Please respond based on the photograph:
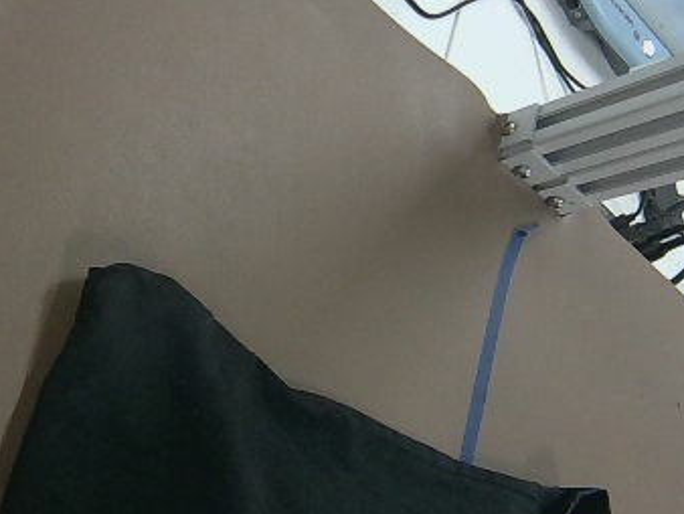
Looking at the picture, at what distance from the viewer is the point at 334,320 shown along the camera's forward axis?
17.20 inches

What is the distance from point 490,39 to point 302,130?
35.9 cm

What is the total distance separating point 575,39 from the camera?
0.845m

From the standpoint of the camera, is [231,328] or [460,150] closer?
[231,328]

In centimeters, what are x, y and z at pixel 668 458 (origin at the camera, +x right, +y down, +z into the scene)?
(20.4, 12.7, 61.7)

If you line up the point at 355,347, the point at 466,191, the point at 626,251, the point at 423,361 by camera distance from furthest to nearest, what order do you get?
the point at 626,251, the point at 466,191, the point at 423,361, the point at 355,347

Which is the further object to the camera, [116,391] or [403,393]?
[403,393]

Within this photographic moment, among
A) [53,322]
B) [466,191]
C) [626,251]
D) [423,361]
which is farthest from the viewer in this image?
[626,251]

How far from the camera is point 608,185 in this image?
541 mm

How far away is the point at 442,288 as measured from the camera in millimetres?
495

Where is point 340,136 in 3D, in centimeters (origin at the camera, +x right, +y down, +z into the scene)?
(-0.1, -5.9, 46.3)

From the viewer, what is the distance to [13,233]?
1.093ft

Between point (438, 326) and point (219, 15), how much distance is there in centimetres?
18.9

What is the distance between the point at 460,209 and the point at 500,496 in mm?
151

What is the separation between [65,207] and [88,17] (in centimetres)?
8.1

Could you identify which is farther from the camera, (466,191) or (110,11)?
(466,191)

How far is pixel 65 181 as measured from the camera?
13.89 inches

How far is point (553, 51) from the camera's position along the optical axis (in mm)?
817

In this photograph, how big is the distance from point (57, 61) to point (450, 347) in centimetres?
24.5

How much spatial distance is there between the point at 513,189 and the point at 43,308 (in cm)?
30.3

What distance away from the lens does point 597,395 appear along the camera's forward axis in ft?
1.891

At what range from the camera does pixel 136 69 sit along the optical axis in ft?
1.262

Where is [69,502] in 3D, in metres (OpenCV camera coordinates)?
(-0.096, 0.087, 0.324)
